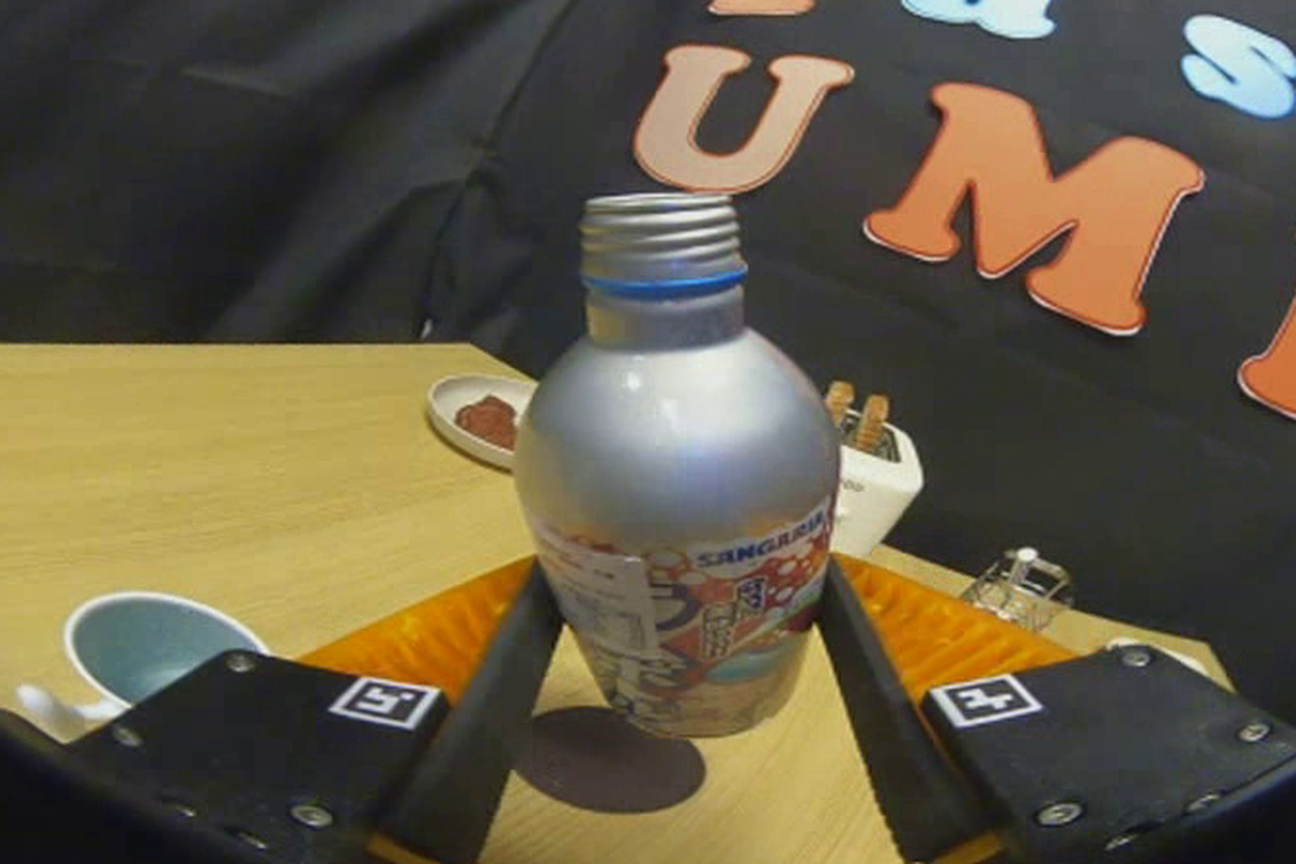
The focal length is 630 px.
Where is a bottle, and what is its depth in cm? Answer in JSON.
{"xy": [677, 434], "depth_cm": 10.0}
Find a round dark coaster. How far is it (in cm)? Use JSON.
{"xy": [608, 768], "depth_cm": 24.0}
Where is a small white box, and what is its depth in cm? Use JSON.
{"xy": [882, 483], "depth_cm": 42.4}
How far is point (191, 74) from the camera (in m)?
0.509
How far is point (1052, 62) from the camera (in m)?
0.581
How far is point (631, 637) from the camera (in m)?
0.114
